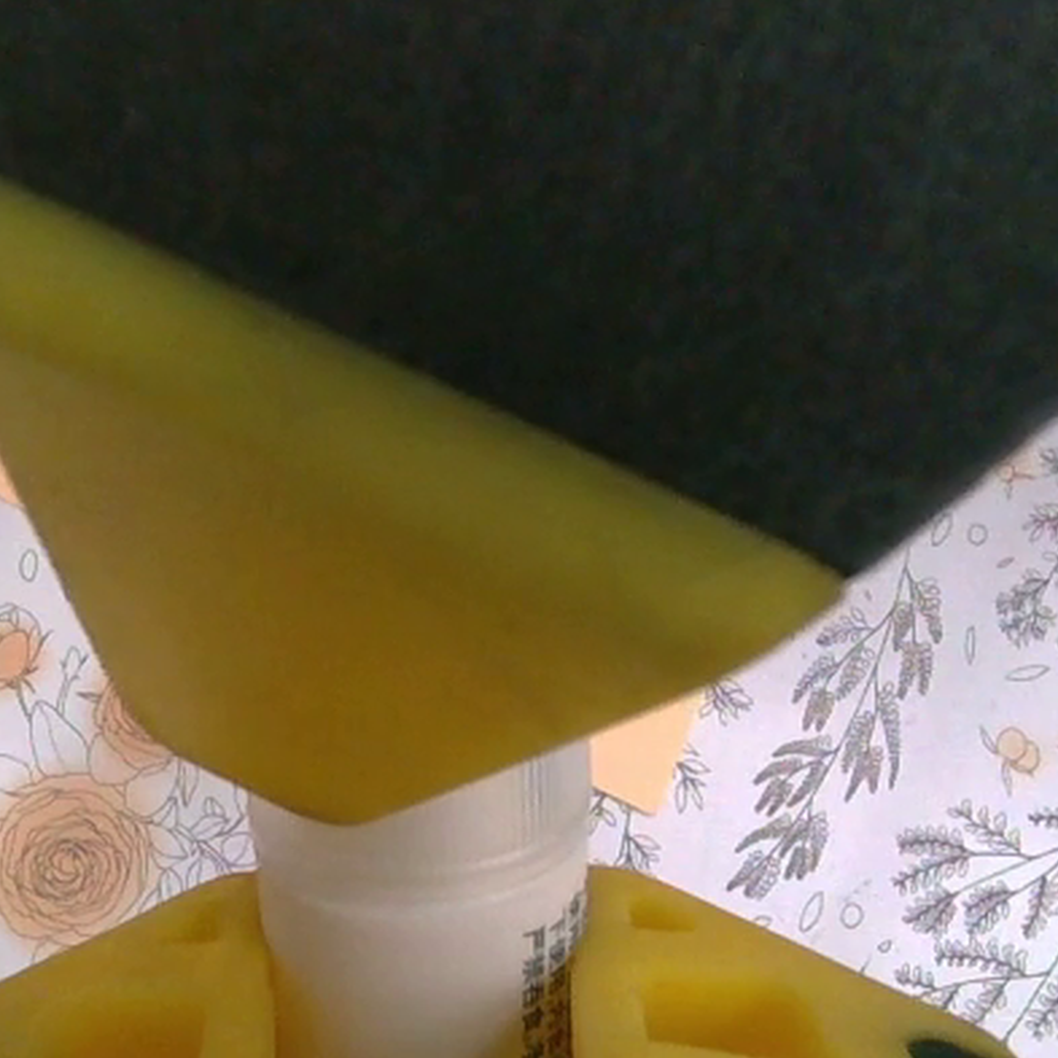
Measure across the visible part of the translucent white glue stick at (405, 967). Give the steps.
Physical size ~ 2.1 cm
Opposite edges: (275, 967), (566, 967)
Size in pixels = 566 - 275 = 291 px
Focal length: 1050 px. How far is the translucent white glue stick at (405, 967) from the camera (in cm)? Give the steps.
Depth = focal length * physical size / size in pixels = 1050 * 2.1 / 291 = 7.6 cm
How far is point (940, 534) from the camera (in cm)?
30.7
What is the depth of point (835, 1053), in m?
0.07
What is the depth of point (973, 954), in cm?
27.9
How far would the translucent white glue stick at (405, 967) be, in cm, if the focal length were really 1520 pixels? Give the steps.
Depth = focal length * physical size / size in pixels = 1520 * 2.1 / 291 = 11.0 cm
